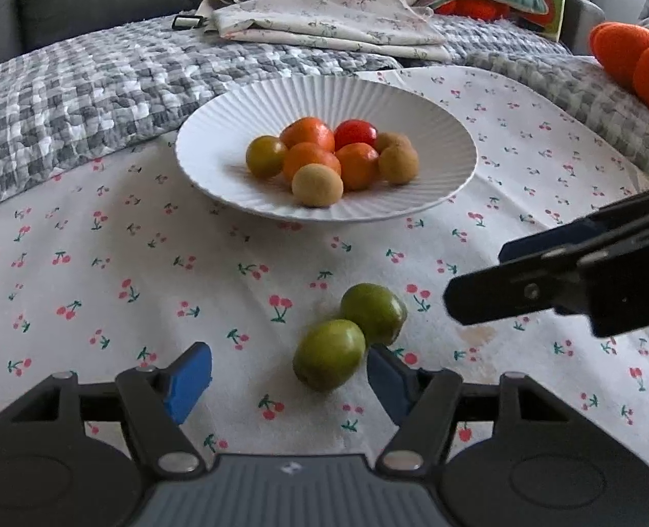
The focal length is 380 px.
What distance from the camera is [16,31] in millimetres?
484

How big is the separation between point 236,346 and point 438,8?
747mm

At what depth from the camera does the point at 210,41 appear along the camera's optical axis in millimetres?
374

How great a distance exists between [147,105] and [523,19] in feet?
2.768

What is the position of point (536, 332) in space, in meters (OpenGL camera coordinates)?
(0.120, -0.039, -0.189)

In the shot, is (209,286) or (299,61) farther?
(299,61)

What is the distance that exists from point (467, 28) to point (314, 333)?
2.008ft

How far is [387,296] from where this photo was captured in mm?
181

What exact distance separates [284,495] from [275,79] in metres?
0.341

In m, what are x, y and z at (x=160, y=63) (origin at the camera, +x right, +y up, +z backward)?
(-0.168, 0.212, -0.333)

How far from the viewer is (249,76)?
0.345m

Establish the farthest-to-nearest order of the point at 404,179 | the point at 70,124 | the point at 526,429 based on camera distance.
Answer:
the point at 70,124 → the point at 404,179 → the point at 526,429

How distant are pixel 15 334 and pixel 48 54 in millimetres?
574

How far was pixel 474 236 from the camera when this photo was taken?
241 mm

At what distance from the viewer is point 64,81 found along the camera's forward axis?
28.9cm

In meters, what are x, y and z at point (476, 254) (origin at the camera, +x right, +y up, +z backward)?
(0.097, 0.005, -0.230)

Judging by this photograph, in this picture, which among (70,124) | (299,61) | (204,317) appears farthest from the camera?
(299,61)

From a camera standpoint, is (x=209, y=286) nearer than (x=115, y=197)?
Yes

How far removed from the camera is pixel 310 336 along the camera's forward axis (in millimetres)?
164

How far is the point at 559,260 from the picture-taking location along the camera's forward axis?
97 mm

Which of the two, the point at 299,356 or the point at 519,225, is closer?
the point at 299,356

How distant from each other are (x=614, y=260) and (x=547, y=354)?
121 millimetres

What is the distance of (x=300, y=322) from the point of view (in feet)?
0.637
